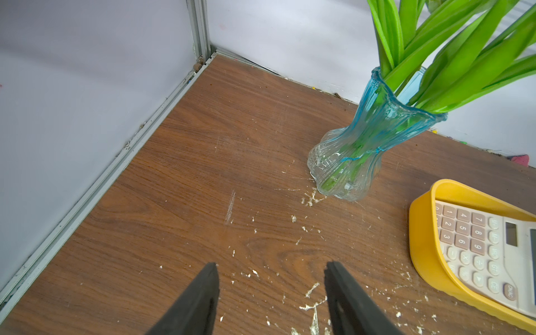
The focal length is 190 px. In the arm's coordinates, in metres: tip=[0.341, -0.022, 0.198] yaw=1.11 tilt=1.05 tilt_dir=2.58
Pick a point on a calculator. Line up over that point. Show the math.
Calculator: pixel (486, 242)
Spot straight below the gripper: (245, 285)
Gap right in the image: about 0.345 m
Gap up in the image: about 0.050 m
Image right, in the arm's axes = (cos(yaw), sin(yaw)) = (cos(1.11), sin(1.11)) = (0.445, 0.896)
Image up, in the arm's axes = (-sin(yaw), cos(yaw)) = (-0.896, 0.445)
Move = gap right * image right + gap up * image up = 0.345 * (0.445, 0.896) + 0.050 * (-0.896, 0.445) = (0.109, 0.331) m
New position = tip + move = (0.341, -0.022) + (0.109, 0.331) = (0.450, 0.309) m
Length of the move = sqrt(0.109^2 + 0.331^2) = 0.348 m
Lined up before the move (within 0.02 m)? 0.348 >= 0.02, so no
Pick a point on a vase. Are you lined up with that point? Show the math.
Vase: pixel (345, 158)
Spot straight below the gripper: (245, 285)
Gap right in the image: about 0.129 m
Gap up in the image: about 0.145 m
Image right, in the arm's axes = (cos(yaw), sin(yaw)) = (cos(1.11), sin(1.11)) = (0.445, 0.896)
Image up, in the arm's axes = (-sin(yaw), cos(yaw)) = (-0.896, 0.445)
Move = gap right * image right + gap up * image up = 0.129 * (0.445, 0.896) + 0.145 * (-0.896, 0.445) = (-0.073, 0.180) m
New position = tip + move = (0.341, -0.022) + (-0.073, 0.180) = (0.268, 0.158) m
Length of the move = sqrt((-0.073)^2 + 0.180^2) = 0.194 m
Lined up (within 0.02 m)? 0.194 >= 0.02, so no
